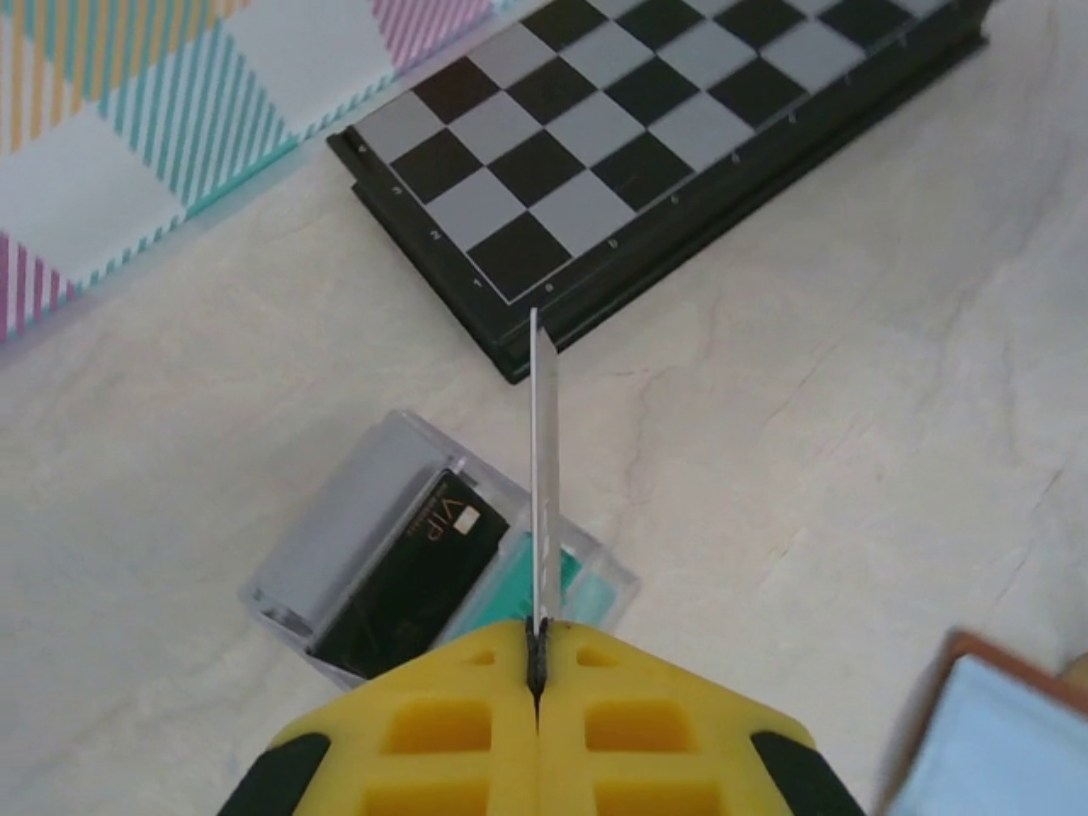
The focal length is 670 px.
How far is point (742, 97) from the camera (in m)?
0.355
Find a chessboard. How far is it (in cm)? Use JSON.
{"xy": [549, 174], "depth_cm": 35.2}
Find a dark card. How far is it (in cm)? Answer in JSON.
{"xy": [402, 604], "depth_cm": 26.5}
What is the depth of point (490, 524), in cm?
28.4
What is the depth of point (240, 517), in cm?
34.4
